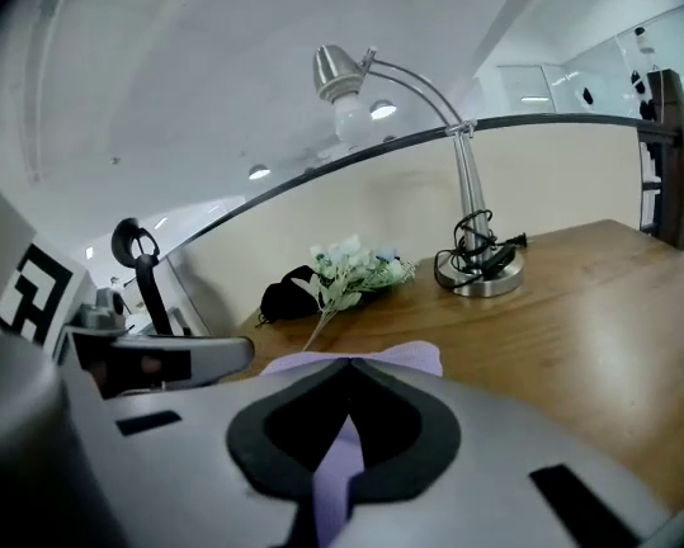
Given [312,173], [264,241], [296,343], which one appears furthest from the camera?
[264,241]

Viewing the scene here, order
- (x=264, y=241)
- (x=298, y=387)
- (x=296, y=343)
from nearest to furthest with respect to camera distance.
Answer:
(x=298, y=387), (x=296, y=343), (x=264, y=241)

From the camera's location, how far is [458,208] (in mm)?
353

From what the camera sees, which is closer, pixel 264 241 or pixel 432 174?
pixel 432 174

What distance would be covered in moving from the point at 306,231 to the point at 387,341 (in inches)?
13.43

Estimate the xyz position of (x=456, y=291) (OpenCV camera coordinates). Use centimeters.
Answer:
(18.1, 2.9, 27.5)

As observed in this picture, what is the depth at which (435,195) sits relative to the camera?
1.170ft

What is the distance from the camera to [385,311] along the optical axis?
1.019 feet

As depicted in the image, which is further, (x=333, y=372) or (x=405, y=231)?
(x=405, y=231)

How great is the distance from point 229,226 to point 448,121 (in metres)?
0.616

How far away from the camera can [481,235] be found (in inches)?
9.69

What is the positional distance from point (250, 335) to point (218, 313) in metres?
0.516

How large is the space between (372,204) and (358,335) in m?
0.279

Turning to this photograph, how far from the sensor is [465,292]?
0.261m

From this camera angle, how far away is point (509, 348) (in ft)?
0.524

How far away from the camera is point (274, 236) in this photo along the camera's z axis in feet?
1.679

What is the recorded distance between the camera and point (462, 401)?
2.22 inches

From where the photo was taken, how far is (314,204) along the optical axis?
44.3 cm

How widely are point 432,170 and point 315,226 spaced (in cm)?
29.7

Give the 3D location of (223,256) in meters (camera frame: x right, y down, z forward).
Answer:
(-0.409, -0.057, 0.607)

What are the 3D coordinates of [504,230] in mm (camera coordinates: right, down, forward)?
(360, -95, 337)

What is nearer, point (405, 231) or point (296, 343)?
point (296, 343)

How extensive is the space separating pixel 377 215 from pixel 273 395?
403 millimetres
